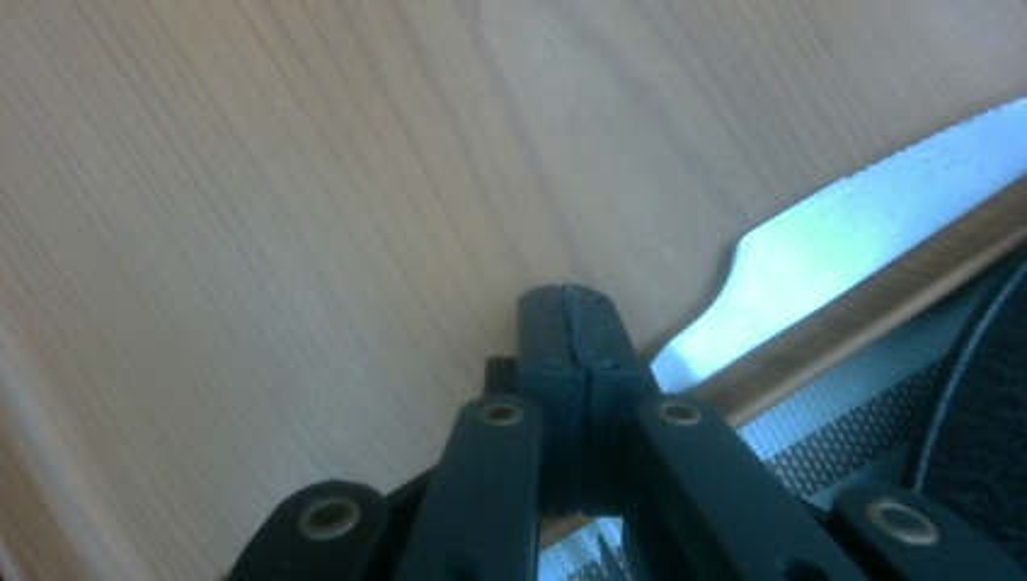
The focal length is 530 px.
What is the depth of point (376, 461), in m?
0.113
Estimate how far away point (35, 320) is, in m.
0.116
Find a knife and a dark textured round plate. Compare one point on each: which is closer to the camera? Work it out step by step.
Knife: pixel (858, 223), depth ≈ 10.9 cm
Dark textured round plate: pixel (967, 466), depth ≈ 8.5 cm
Comparison: 8.5 < 10.9
Answer: dark textured round plate
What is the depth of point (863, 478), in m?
0.113
